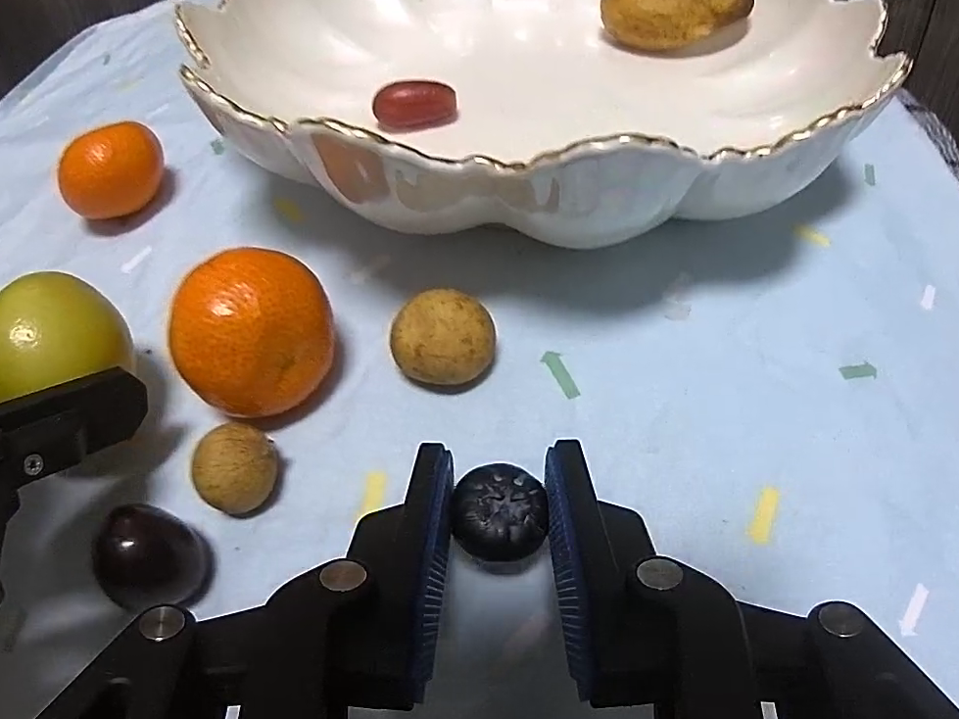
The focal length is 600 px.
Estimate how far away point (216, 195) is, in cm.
22.1
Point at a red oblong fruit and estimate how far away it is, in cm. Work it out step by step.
Position in the image: (415, 105)
Opposite edges: (373, 110), (455, 100)
Size in pixels = √((455 - 373)² + (110 - 100)²) = 83 px
Real size ≈ 3.3 cm
Depth = focal length · real size / size in pixels = 600 · 3.3 / 83 = 23.9 cm
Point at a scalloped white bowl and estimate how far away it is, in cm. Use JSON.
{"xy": [587, 206], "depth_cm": 13.6}
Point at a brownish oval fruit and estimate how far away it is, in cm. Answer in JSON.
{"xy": [677, 5], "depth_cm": 25.1}
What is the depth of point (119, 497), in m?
0.14
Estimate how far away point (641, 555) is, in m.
0.08
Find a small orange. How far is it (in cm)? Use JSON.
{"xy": [112, 168], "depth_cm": 19.3}
